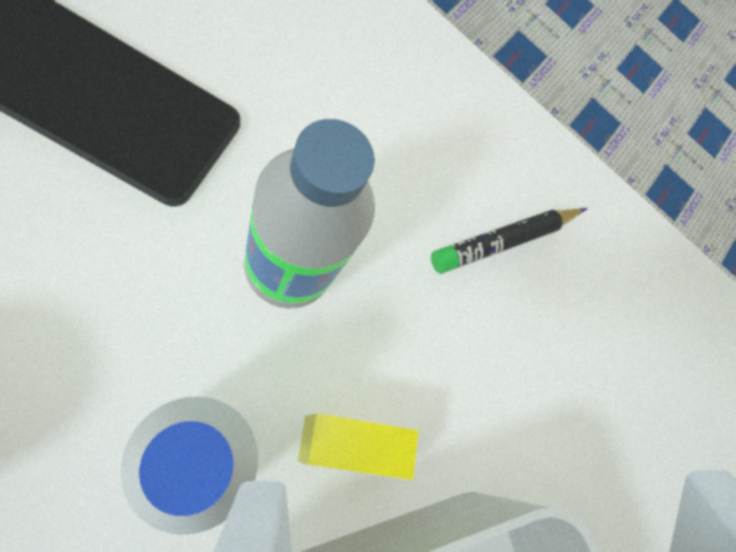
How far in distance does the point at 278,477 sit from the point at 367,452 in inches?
2.24

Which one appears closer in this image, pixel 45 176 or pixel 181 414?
pixel 181 414

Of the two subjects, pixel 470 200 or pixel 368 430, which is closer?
pixel 368 430

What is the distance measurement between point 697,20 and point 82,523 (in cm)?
184.2

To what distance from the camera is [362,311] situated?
1.096 ft

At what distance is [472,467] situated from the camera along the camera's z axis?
325 millimetres

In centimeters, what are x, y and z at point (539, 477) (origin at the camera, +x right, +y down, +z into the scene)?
(10.3, 12.2, 33.4)

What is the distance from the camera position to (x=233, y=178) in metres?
0.34

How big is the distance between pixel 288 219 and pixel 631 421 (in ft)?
0.89

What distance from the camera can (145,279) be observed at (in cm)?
30.7

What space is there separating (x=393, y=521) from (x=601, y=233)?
9.57 inches

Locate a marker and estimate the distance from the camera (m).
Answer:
(500, 239), 0.354 m

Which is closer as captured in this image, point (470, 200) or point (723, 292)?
point (470, 200)

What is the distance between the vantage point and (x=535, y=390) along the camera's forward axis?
0.35 meters

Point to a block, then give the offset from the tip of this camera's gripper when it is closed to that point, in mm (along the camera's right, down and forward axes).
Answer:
(358, 446), offset (-29, 33, 158)

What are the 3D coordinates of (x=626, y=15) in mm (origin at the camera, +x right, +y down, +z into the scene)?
(683, -691, 1467)

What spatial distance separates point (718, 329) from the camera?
0.40m

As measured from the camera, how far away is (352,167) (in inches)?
7.97

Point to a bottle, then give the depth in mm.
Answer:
[309, 213], 216 mm

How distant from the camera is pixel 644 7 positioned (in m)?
1.49

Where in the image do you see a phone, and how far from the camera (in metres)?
[109,101], 0.321 metres
